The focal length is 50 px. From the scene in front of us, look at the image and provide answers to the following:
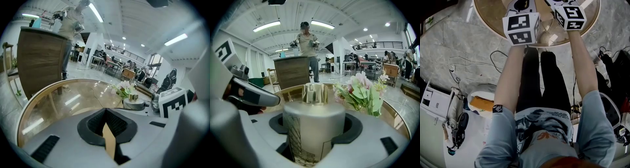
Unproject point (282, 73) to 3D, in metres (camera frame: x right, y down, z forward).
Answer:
(-0.429, -0.139, 0.585)

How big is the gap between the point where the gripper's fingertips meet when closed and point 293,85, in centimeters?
65.5

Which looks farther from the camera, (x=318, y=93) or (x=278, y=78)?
(x=278, y=78)

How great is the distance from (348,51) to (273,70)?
16.786ft

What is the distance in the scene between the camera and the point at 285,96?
12.32 inches

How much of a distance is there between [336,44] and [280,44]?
404.2 cm

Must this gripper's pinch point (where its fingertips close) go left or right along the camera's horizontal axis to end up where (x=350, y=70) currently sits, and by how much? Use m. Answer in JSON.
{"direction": "right", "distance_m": 1.901}

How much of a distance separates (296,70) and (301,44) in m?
0.758

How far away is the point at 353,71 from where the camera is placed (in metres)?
2.209

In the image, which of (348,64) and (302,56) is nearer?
(302,56)

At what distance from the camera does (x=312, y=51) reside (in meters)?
1.024

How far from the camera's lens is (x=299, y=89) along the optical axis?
35.6 cm

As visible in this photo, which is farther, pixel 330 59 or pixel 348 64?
pixel 330 59

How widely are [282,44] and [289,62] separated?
3.977 metres

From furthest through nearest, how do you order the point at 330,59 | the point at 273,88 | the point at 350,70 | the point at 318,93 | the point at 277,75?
the point at 330,59 > the point at 350,70 > the point at 273,88 > the point at 277,75 > the point at 318,93

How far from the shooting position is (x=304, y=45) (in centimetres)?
92.8

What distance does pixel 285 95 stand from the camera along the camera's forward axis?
0.315 metres

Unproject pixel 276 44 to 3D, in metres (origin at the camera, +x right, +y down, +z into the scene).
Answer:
(-2.712, -2.839, 2.496)

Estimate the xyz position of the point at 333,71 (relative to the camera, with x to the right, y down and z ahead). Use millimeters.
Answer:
(1198, -827, 3058)

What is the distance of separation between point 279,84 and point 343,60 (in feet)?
11.206

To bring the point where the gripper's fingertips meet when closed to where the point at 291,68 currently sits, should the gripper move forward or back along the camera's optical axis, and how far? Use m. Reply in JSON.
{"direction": "forward", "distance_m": 0.510}

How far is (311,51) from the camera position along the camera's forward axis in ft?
3.330

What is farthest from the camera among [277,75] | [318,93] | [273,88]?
[273,88]

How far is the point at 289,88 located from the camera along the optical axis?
32.5cm

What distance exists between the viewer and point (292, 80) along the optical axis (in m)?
0.660

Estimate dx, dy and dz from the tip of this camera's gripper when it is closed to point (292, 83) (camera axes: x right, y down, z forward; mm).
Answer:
(-314, -66, 565)

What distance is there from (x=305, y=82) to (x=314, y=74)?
604mm
